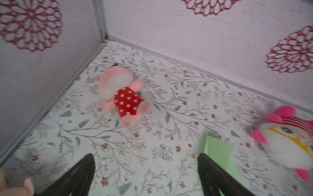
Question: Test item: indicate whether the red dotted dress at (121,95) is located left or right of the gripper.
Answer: Left

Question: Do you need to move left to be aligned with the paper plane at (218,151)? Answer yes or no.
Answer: No

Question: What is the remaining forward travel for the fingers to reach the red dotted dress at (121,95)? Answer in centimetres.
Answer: 21.3 cm

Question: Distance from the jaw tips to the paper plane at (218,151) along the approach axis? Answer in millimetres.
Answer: 158 mm

